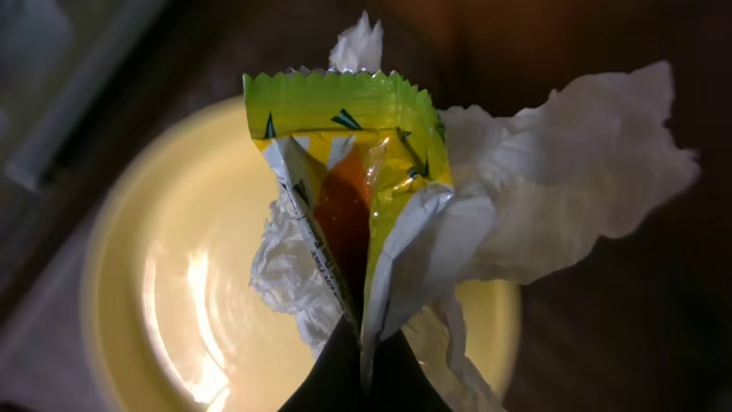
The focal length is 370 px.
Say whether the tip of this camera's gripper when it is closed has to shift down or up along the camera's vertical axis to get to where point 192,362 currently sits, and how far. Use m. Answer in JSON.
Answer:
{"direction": "down", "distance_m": 0.040}

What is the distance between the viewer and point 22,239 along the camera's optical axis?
0.168 meters

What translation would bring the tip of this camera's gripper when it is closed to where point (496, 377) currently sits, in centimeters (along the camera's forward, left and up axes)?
(6.0, -5.7, -3.8)

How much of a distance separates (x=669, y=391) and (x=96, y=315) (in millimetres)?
266

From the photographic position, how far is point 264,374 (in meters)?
0.175

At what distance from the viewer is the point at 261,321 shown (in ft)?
0.569

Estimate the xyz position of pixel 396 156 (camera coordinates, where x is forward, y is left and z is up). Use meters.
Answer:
(0.084, -0.008, 0.011)

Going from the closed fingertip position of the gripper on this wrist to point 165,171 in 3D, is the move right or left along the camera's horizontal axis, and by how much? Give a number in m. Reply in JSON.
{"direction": "left", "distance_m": 0.084}

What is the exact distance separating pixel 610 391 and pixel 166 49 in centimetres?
25.3

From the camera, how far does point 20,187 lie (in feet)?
0.504

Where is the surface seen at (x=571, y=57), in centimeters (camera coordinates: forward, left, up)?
(16.5, -9.4, 6.6)

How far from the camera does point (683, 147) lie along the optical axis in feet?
0.550

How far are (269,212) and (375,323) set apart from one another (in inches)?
4.15

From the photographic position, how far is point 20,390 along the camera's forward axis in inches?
7.09

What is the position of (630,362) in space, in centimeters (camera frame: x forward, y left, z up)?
(17.2, -12.6, -7.4)

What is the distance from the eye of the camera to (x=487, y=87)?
166mm

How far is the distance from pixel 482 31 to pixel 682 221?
0.127 m

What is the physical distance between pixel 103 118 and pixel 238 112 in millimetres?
61

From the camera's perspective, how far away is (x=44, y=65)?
0.421 feet

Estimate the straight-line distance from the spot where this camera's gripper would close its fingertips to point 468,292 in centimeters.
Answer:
7.8

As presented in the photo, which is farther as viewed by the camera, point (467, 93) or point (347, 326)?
point (467, 93)

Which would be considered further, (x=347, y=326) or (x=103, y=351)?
(x=103, y=351)

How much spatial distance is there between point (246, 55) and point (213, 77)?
17 millimetres

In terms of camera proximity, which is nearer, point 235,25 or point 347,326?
point 347,326

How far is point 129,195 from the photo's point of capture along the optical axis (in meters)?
0.157
